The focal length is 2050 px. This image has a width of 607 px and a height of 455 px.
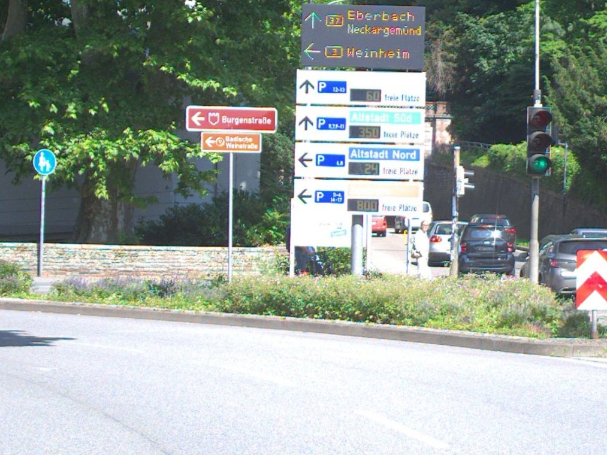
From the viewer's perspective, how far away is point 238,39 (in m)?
51.8

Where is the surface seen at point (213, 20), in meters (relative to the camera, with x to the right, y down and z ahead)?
(-2.26, -5.16, 51.53)

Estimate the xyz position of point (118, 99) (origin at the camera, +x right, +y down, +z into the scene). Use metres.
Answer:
(-4.70, -3.24, 52.52)

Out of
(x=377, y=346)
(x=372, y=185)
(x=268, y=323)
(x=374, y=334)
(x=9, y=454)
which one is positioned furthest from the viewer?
(x=372, y=185)

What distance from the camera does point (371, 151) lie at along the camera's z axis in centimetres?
3356

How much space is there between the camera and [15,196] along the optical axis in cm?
6030

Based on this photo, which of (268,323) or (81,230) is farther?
(81,230)

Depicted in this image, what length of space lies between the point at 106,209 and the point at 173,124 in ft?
13.1

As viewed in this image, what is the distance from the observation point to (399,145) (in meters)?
33.5

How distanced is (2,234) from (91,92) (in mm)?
7831

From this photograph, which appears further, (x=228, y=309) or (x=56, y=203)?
(x=56, y=203)

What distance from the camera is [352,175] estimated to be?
3357 cm

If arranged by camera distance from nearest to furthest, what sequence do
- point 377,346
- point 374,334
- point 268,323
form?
point 377,346
point 374,334
point 268,323

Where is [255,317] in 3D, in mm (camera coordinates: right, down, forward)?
(-745, 1376, 31801)

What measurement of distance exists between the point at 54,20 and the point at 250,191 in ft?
28.1

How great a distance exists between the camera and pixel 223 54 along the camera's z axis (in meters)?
51.8

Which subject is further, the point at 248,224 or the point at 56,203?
the point at 56,203

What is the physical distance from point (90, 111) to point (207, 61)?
10.9 ft

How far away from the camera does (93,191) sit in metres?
60.6

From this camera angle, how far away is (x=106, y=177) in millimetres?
56225

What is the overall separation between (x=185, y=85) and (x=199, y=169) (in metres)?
2.33

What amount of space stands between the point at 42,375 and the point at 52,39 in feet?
108

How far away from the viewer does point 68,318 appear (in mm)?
33051
